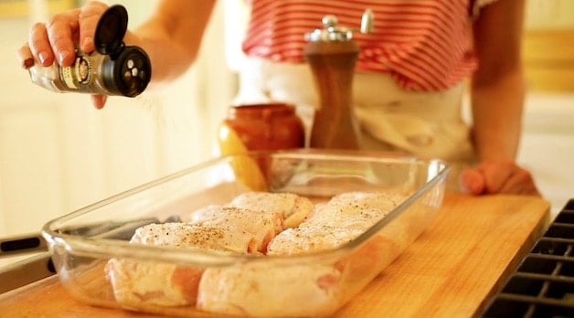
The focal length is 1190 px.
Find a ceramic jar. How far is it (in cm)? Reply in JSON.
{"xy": [261, 128], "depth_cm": 141.9}
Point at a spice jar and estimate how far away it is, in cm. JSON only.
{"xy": [101, 63], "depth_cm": 110.2}
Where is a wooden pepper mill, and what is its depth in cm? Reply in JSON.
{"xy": [334, 82], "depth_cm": 140.1}
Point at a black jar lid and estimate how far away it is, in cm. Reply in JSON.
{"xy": [111, 30], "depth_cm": 107.6}
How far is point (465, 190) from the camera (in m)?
1.412
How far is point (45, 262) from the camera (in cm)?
109.8
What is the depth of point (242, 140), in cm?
142.0
